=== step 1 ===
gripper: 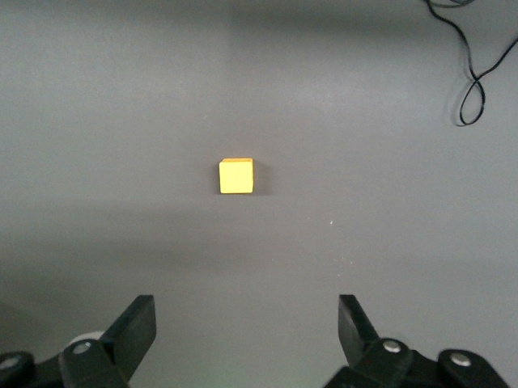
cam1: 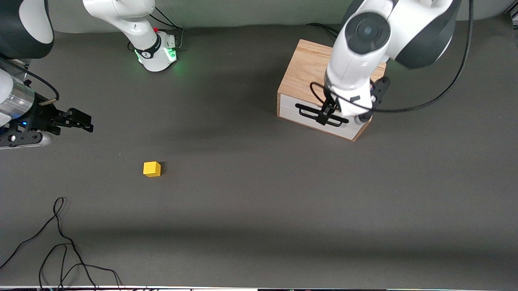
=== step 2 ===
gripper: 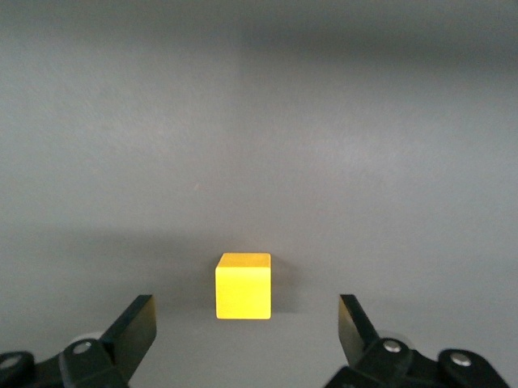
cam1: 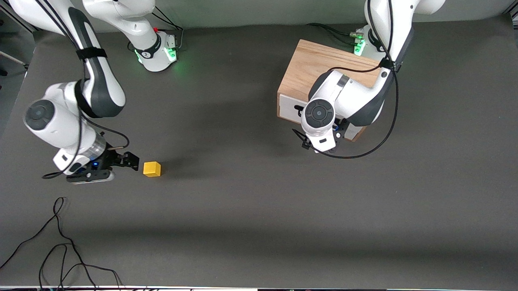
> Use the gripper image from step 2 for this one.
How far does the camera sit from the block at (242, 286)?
11.2 inches
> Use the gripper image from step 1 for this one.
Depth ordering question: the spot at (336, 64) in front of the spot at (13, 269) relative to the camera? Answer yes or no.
Yes
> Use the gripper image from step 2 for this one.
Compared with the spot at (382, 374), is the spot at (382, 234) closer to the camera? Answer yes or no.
No
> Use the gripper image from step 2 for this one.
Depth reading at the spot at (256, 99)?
12.8 inches
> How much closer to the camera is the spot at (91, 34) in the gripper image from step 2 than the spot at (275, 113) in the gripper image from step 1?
7.9 inches
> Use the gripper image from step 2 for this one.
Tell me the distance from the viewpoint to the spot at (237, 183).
13.0 inches
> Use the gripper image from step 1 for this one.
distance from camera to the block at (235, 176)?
19.5 inches
